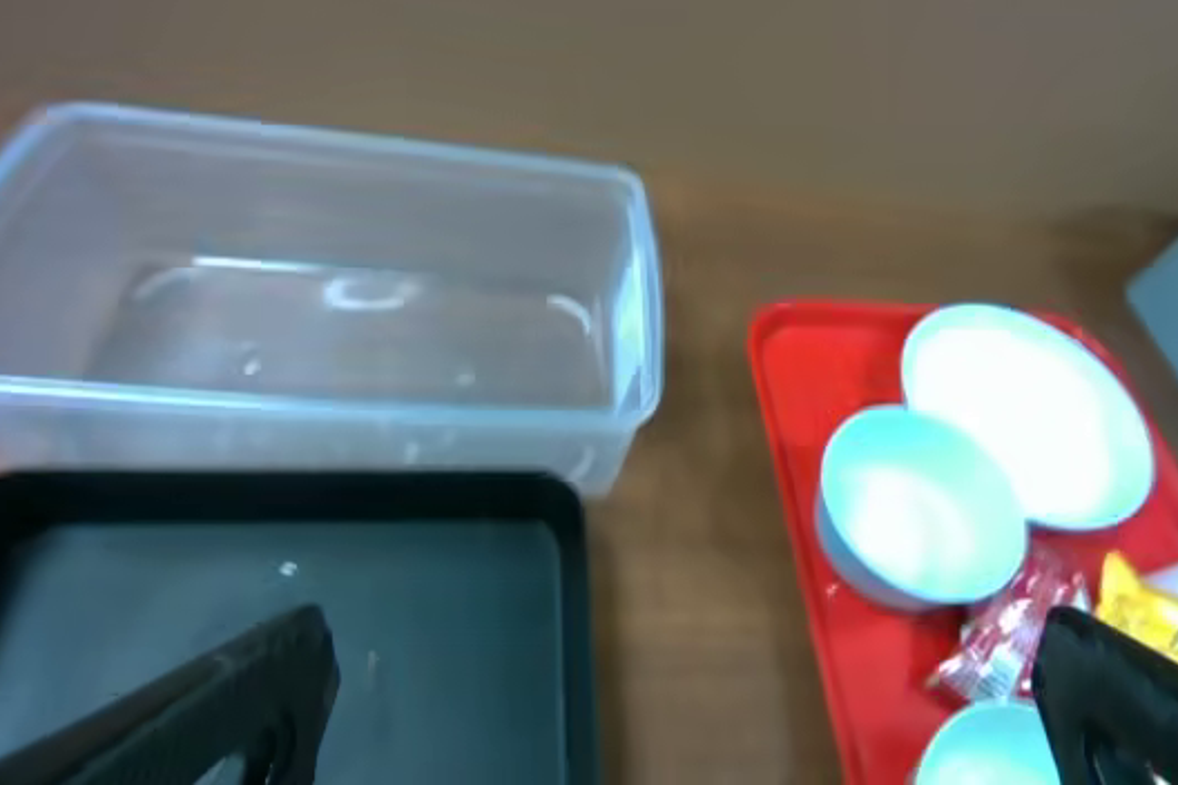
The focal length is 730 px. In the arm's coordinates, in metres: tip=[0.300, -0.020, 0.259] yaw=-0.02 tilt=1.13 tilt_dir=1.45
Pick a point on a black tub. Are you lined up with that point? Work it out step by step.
Black tub: at (266, 585)
Where the gripper would land if it went straight down: below the picture
Offset right in the picture ≈ -0.148 m
Offset up in the picture ≈ 0.101 m
Picture right, in the arm's axes = (cos(yaw), sin(yaw)) = (cos(-0.02), sin(-0.02)) = (1.000, -0.020)
Picture up, in the arm's axes = (-sin(yaw), cos(yaw)) = (0.020, 1.000)
Move = offset right × picture right + offset up × picture up = -0.148 × (1.000, -0.020) + 0.101 × (0.020, 1.000) = (-0.146, 0.104) m
Goal = tip + move = (0.300, -0.020) + (-0.146, 0.104) = (0.154, 0.084) m
Distance to move = √((-0.146)² + 0.104²) = 0.179 m
Lined up (within 0.02 m)? 0.179 ≥ 0.02, so no
